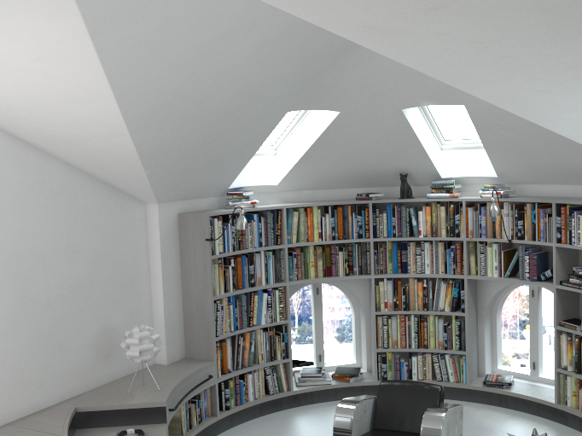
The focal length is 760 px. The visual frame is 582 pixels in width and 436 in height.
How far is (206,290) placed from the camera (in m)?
6.92

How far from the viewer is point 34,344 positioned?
226 inches

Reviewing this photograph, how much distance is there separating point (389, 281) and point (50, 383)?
3.50 metres

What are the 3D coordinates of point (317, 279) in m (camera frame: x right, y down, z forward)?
(0.27, 0.62, 7.66)

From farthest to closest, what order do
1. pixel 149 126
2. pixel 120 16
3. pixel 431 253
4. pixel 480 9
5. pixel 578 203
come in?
1. pixel 431 253
2. pixel 578 203
3. pixel 149 126
4. pixel 120 16
5. pixel 480 9

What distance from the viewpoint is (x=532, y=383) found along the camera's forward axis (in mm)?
7571

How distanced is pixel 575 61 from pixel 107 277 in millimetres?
4348

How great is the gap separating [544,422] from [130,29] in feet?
17.2

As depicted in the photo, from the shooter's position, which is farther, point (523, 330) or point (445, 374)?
point (523, 330)

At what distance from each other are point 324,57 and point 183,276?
2529 millimetres

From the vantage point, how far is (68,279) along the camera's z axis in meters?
6.03

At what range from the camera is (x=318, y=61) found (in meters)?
5.78

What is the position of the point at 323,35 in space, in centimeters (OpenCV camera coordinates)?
(23, -130, 537)

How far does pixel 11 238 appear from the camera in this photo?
554cm

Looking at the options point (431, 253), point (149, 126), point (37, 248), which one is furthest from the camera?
point (431, 253)

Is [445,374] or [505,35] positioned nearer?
[505,35]

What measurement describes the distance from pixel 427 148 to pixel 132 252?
2.97m

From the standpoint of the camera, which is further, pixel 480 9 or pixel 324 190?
pixel 324 190

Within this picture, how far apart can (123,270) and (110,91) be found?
2.46 meters

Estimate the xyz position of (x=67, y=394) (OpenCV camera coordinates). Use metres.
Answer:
(-1.78, 1.41, 6.03)

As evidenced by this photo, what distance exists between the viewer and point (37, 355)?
5770mm

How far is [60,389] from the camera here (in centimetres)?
596

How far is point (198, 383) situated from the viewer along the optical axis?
6.71 m
